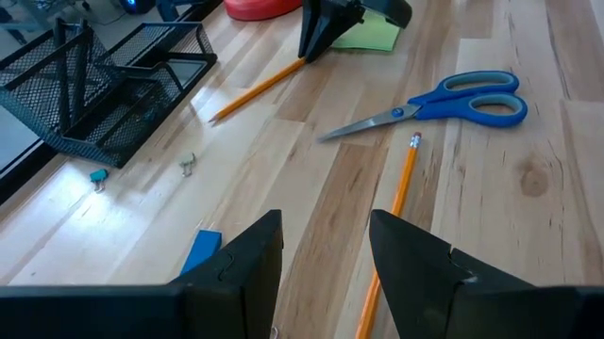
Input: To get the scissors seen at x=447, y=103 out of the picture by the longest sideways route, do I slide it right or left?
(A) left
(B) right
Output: A
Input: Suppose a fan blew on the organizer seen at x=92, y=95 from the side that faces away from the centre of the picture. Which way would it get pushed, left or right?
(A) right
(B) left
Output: A
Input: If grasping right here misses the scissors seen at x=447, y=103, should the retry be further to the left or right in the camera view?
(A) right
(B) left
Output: A
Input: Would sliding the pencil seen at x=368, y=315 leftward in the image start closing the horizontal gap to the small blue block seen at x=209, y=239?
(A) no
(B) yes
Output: B
